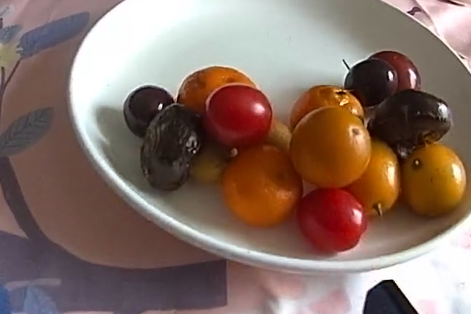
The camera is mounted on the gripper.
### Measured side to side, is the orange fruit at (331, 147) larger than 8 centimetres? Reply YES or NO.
NO.

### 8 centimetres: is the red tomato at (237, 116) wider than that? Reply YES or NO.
NO.

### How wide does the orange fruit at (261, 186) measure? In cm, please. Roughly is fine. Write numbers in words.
Three centimetres.

